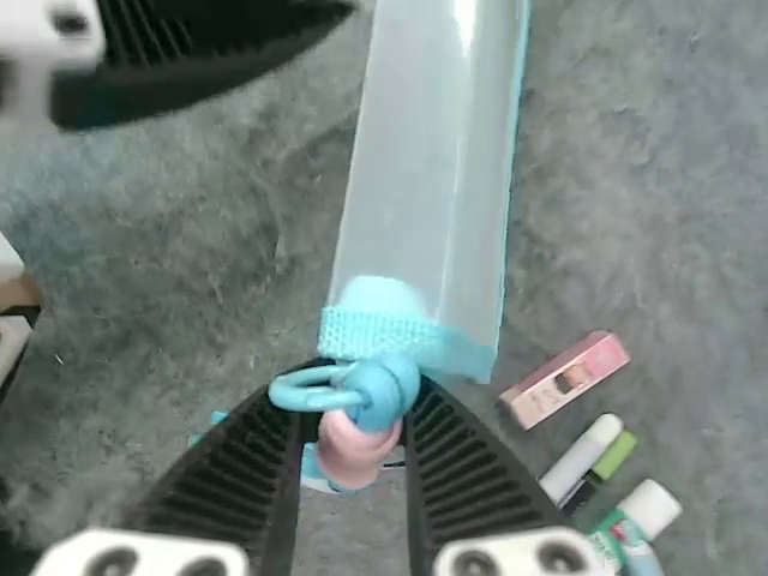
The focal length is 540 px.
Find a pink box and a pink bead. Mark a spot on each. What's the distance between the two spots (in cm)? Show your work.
Pink box: pixel (588, 363), depth ≈ 25.0 cm
Pink bead: pixel (351, 455), depth ≈ 11.2 cm
Offset across the image ≈ 9.8 cm
Depth offset = 25.0 − 11.2 = 13.8 cm
Straight-line distance = √(offset across the image² + depth offset²) = √(9.8² + 13.8²) = 16.9 cm
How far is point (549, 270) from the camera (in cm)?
26.1
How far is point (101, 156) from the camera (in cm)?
23.2
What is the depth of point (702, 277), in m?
0.277
